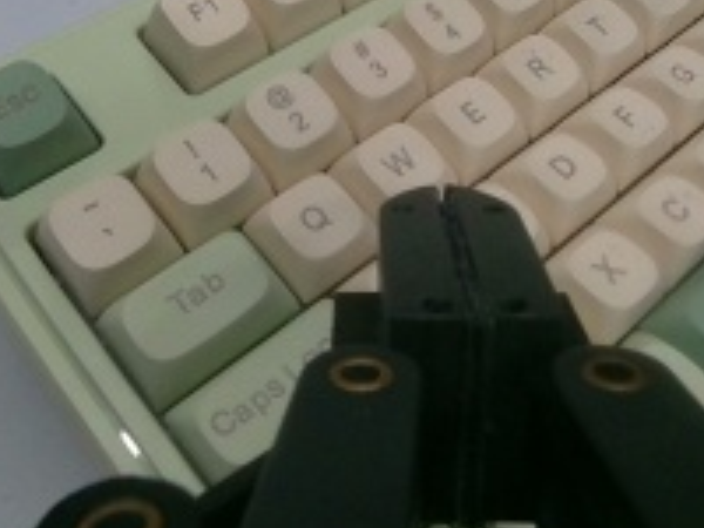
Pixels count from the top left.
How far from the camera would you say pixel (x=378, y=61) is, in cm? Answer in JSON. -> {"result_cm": 14.2}
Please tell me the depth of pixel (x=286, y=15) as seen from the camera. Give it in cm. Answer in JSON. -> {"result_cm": 14.6}
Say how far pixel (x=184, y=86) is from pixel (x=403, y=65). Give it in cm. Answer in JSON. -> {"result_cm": 4.2}
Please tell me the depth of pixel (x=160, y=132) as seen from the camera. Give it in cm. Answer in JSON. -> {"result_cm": 13.8}
